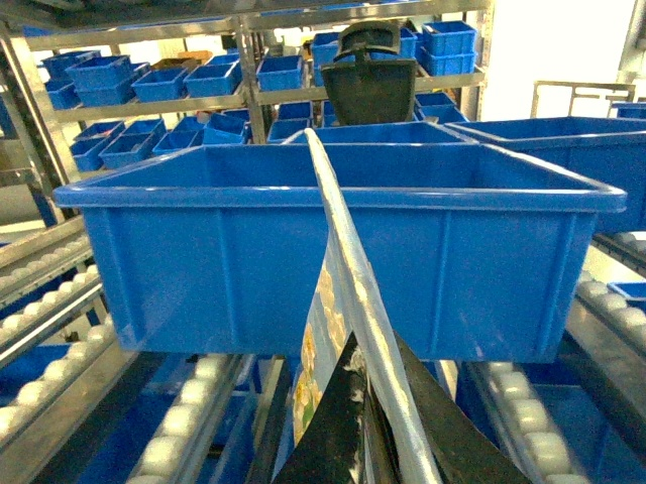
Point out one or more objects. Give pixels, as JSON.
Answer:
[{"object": "big blue bin", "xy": [273, 267]}, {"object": "gift bag", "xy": [338, 304]}]

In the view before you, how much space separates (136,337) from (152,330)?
15 millimetres

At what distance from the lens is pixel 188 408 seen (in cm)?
37.0

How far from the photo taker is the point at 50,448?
31.7 cm

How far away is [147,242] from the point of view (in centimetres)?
34.8

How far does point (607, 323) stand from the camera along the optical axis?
489mm

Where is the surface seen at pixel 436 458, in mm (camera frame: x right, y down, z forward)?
(16, 32, 63)

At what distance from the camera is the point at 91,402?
359 millimetres

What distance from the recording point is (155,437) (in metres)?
0.36

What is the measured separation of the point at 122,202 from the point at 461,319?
0.30 meters

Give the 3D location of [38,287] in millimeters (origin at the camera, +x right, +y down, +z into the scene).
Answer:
(-597, 74, 818)

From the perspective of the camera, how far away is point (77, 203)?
0.34 meters

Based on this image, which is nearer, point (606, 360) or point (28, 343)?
point (606, 360)

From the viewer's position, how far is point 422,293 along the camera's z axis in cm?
34.1

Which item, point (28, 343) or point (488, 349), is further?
point (28, 343)

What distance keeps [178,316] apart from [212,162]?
379 millimetres

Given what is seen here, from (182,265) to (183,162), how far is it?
11.43 inches

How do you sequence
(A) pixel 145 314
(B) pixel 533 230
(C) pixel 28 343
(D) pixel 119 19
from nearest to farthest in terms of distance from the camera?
(B) pixel 533 230, (A) pixel 145 314, (C) pixel 28 343, (D) pixel 119 19
